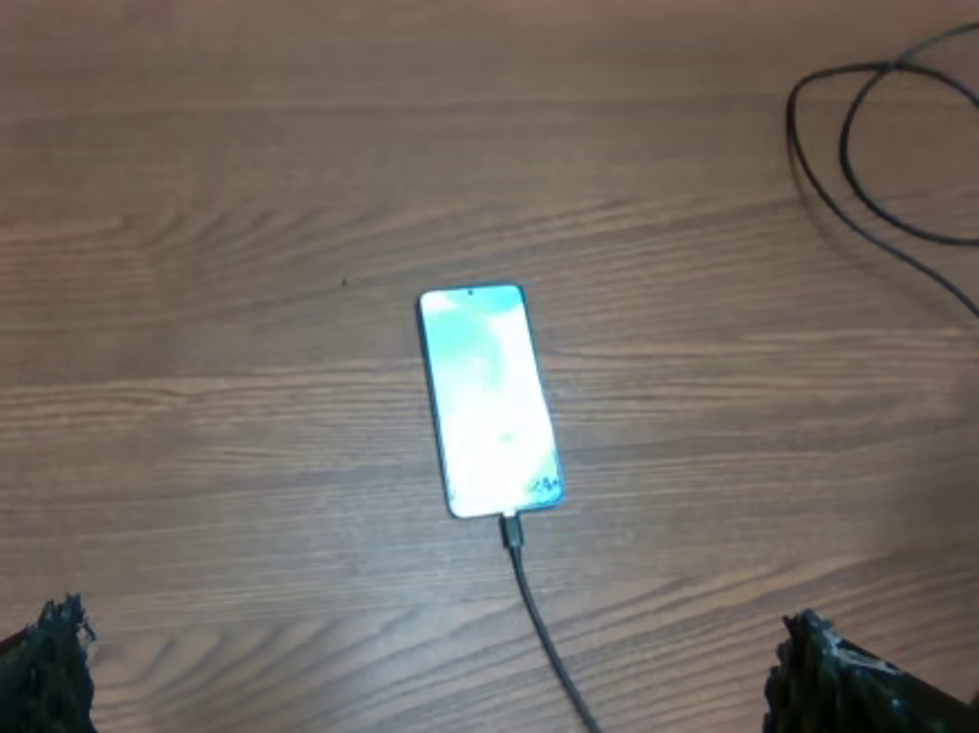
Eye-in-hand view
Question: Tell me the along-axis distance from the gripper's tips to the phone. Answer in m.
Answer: 0.374 m.

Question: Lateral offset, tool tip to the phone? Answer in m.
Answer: Right: 0.030 m.

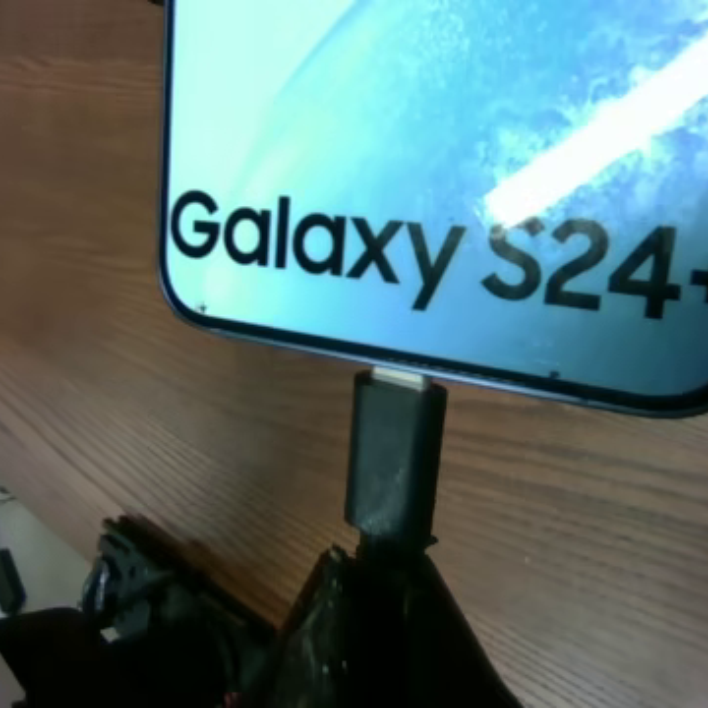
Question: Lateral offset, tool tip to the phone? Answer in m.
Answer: Right: 0.009 m.

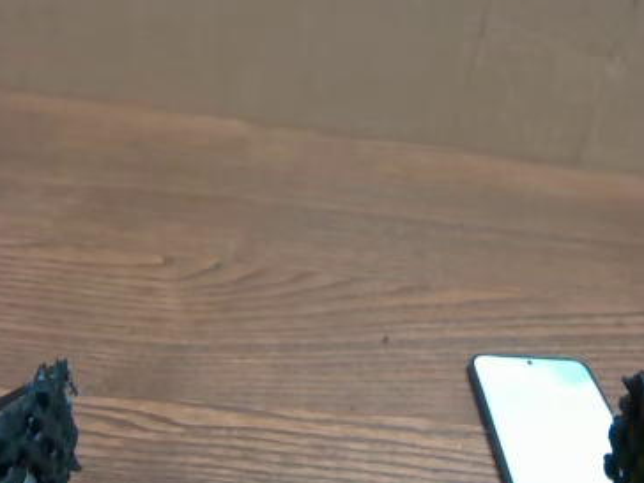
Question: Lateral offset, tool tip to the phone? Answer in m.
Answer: Right: 0.107 m.

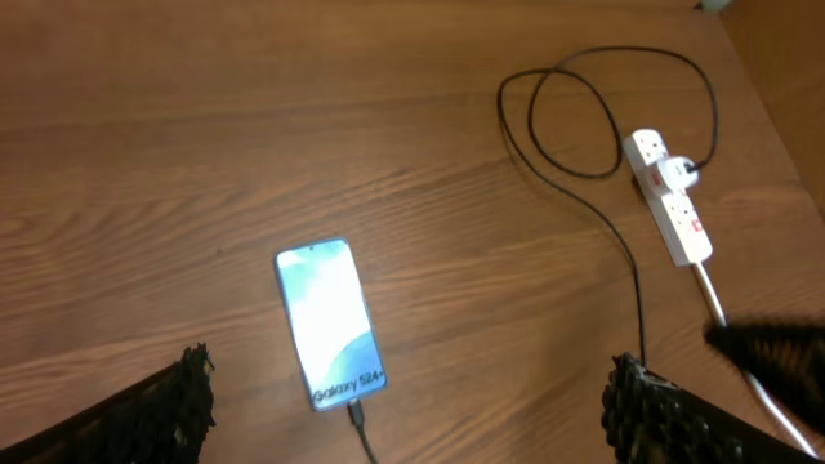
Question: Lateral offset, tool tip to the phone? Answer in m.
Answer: Left: 0.079 m.

